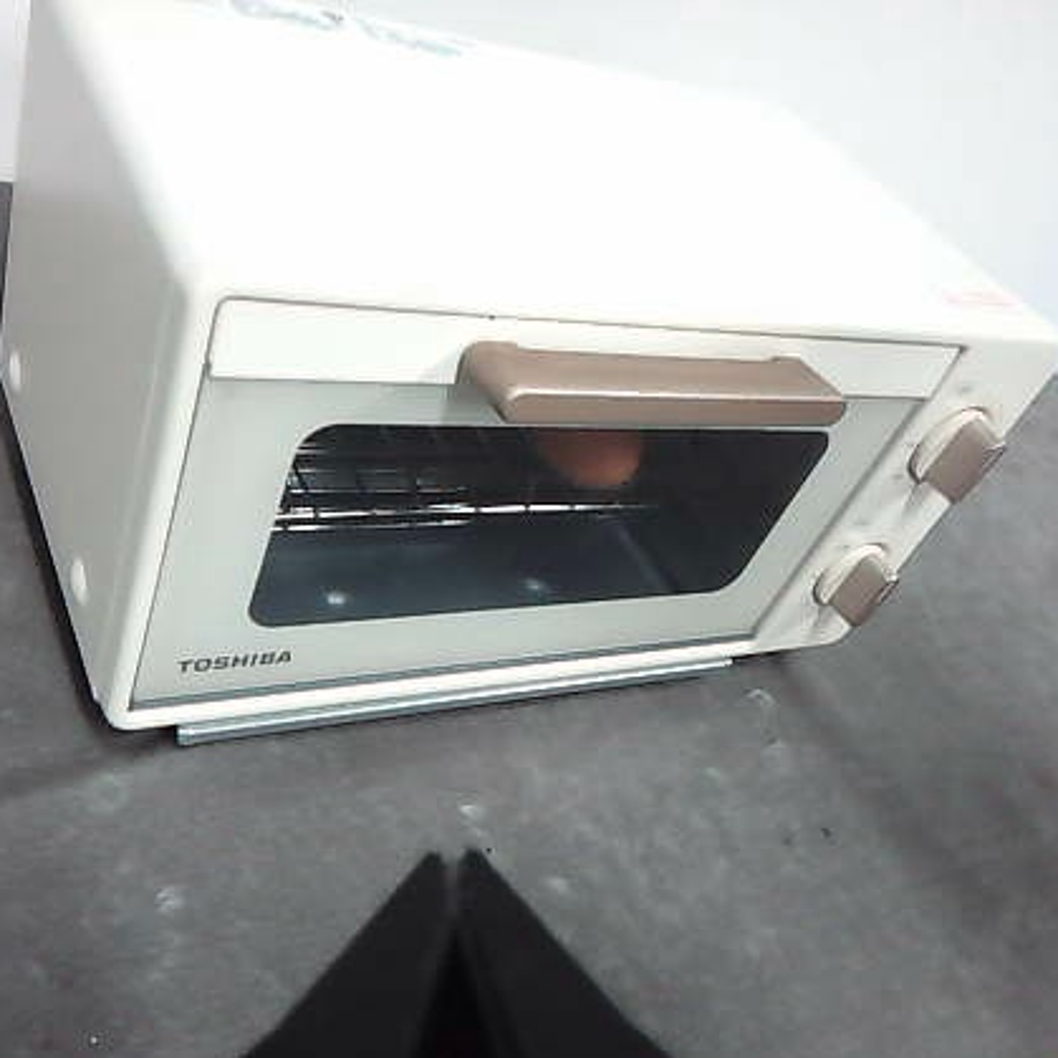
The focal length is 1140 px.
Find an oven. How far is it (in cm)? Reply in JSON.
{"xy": [390, 205], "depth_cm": 34.0}
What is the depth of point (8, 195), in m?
0.67
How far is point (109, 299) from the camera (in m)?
0.34
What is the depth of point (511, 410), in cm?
31.4
